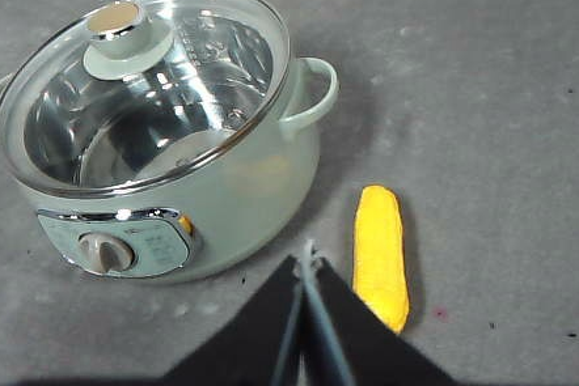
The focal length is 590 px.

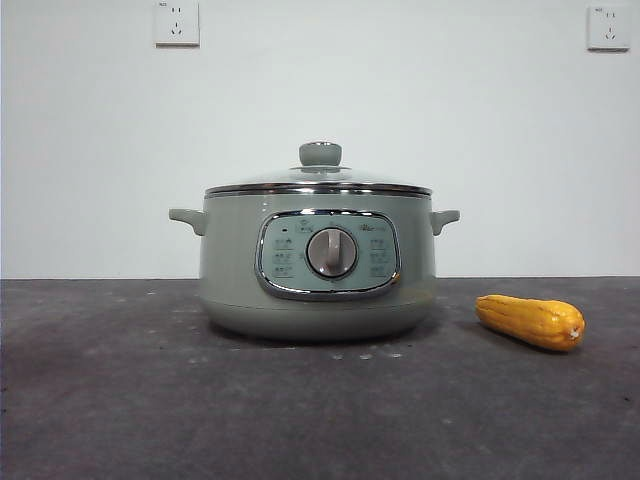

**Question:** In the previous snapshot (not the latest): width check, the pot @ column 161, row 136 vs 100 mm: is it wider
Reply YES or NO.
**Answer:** YES

